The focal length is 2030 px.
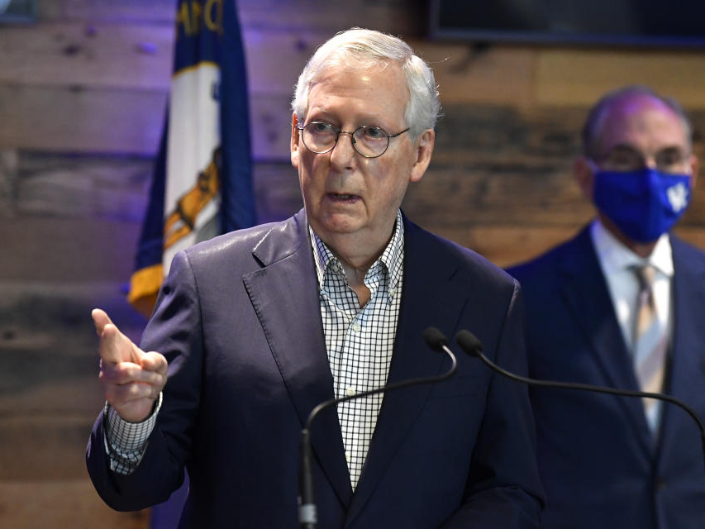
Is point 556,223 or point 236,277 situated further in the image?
point 556,223

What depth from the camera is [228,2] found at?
5.45m

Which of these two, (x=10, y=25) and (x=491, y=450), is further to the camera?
(x=10, y=25)

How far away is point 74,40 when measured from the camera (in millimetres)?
5851

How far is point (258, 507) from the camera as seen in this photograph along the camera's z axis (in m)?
3.23

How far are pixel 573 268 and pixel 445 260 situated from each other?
143 centimetres

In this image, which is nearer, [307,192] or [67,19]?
[307,192]

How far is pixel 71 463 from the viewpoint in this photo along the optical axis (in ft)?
19.6

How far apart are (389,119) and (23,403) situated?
2734mm

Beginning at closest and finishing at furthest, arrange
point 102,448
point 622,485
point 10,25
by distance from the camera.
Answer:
point 102,448 → point 622,485 → point 10,25

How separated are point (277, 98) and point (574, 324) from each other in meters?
1.56

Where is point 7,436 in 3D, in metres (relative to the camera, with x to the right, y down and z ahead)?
(-1.00, 0.50, 5.88)

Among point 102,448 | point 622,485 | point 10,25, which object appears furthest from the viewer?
point 10,25

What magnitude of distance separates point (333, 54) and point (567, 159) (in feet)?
10.2

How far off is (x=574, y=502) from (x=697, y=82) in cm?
224

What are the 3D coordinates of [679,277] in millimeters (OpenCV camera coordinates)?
(810, 32, 5028)

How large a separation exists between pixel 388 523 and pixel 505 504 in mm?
228

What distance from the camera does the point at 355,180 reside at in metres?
3.40

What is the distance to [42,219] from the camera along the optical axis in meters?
5.92

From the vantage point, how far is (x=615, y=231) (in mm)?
5141

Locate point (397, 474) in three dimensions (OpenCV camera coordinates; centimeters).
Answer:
(7, 34, 328)

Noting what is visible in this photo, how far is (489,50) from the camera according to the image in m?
6.34

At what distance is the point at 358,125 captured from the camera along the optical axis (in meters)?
3.40
